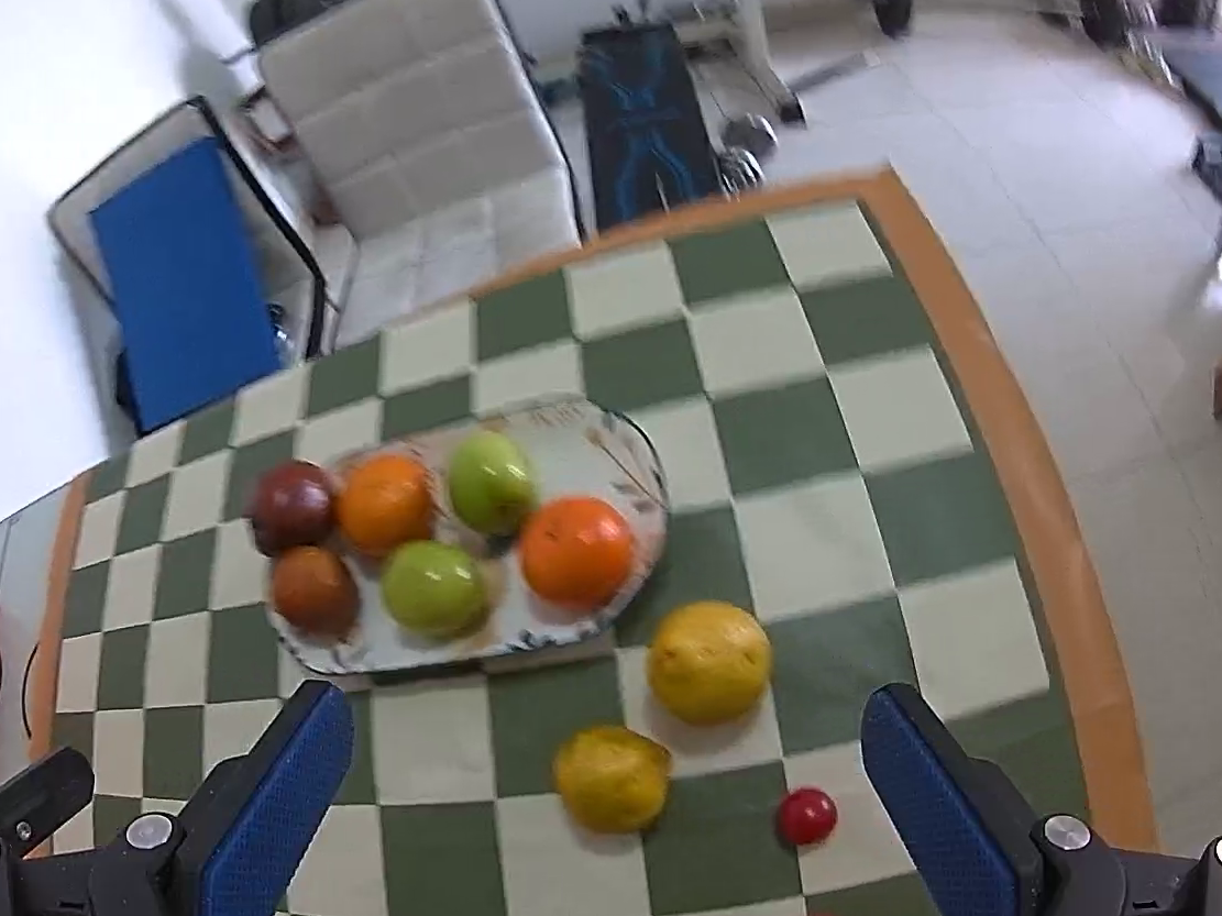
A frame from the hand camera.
If the box drawn around the yellow lemon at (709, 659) is expanded until it covers the dark red apple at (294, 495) too, which vertical edge of the box stays where it was, the right or left one?
A: right
B: left
A: right
Numbering them 1 and 2 from the left in this photo, which gets number 1, the dark red apple or the yellow lemon?
A: the yellow lemon
B: the dark red apple
B: the dark red apple
If you kept only the pixel columns with index above width / 2, would the blue cushion at (190, 307) still be visible?
A: yes
B: no
B: no
